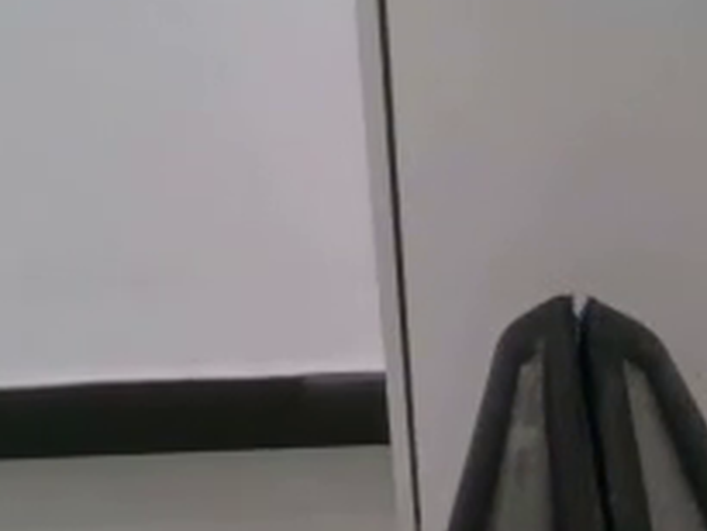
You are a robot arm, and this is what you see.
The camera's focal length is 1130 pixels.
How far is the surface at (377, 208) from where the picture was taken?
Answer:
Relative to the camera, the surface at (377, 208) sits at a depth of 39.3 centimetres.
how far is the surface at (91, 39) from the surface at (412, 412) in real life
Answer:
A straight line from the surface at (412, 412) to the surface at (91, 39) would be 26.9 centimetres long.
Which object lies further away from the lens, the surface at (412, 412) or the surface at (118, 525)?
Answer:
Seen from the camera, of the surface at (412, 412) and the surface at (118, 525) the further one is the surface at (118, 525).
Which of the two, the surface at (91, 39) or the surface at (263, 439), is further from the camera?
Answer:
Of the surface at (91, 39) and the surface at (263, 439), the one farther from the camera is the surface at (263, 439).
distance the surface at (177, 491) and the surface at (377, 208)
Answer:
Straight-line distance, the surface at (177, 491) to the surface at (377, 208): 35.2 centimetres.
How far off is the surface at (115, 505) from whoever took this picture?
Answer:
The z-distance from the camera to the surface at (115, 505) is 68.2 centimetres.
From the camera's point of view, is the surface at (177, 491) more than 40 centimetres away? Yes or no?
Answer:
yes
